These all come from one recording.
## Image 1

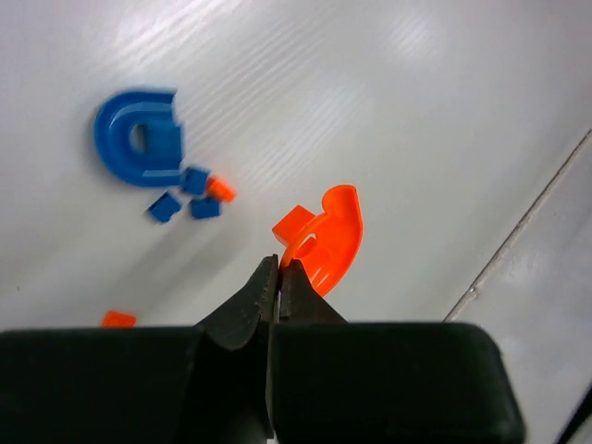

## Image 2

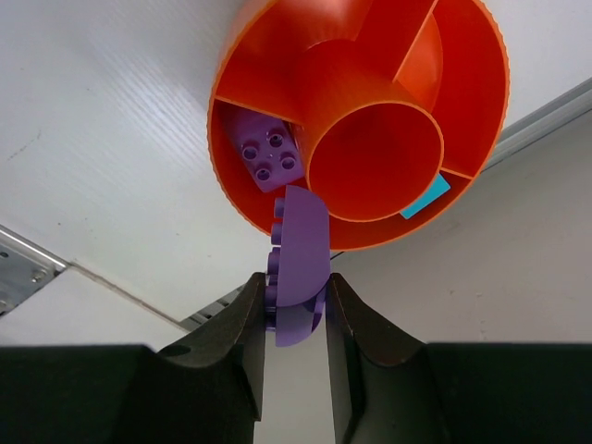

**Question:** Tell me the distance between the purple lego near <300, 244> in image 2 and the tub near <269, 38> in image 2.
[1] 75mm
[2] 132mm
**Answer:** 2

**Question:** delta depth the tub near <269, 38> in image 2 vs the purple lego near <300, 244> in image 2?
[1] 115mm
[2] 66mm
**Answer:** 2

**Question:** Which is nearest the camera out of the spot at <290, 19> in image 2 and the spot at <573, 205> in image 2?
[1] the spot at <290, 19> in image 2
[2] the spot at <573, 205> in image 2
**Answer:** 1

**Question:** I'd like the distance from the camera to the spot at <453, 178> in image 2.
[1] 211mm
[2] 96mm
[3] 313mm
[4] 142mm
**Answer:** 1

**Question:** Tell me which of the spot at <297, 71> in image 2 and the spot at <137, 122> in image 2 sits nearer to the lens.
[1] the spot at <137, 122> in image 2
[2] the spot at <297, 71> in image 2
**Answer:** 2

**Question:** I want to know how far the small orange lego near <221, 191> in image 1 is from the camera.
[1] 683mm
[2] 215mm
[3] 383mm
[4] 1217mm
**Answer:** 2

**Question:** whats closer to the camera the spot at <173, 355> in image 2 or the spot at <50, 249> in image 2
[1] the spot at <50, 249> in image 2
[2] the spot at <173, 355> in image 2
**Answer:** 2

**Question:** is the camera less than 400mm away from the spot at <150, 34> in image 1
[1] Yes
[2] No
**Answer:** 1

